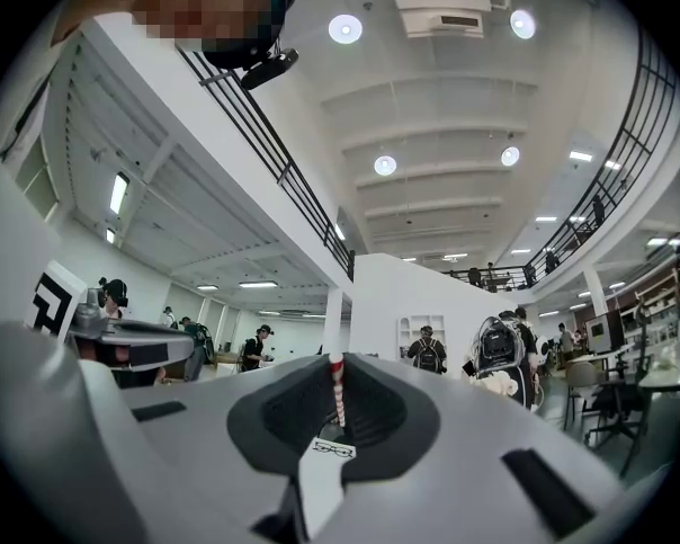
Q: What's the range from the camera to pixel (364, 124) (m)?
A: 3.9 m
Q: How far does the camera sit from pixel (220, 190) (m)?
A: 1.8 m
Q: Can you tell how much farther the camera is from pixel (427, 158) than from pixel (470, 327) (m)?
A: 1.4 m
